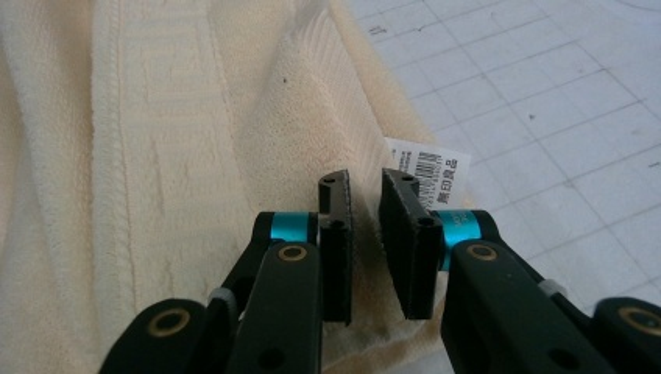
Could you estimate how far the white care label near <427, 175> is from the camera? 0.108 m
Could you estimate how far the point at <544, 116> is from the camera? 0.138 m
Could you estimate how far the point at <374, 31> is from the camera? 0.168 m
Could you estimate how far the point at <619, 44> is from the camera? 0.152 m
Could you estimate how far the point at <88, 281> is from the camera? 0.099 m
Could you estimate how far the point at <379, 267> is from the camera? 0.095 m
